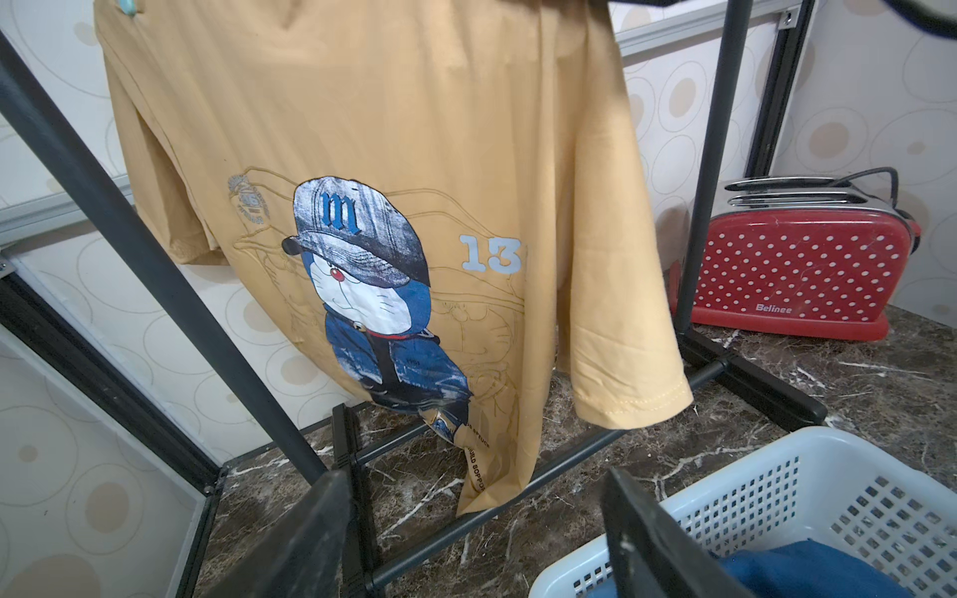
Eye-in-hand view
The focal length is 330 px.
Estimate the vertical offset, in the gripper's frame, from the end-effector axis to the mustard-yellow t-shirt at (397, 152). up 0.068 meters
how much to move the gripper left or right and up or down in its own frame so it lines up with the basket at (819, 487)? right 0.338 meters and down 0.215 meters
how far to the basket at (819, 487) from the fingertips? 0.429 meters
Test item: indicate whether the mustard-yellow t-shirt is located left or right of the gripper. left
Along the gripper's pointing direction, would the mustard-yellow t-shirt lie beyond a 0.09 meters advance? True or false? true
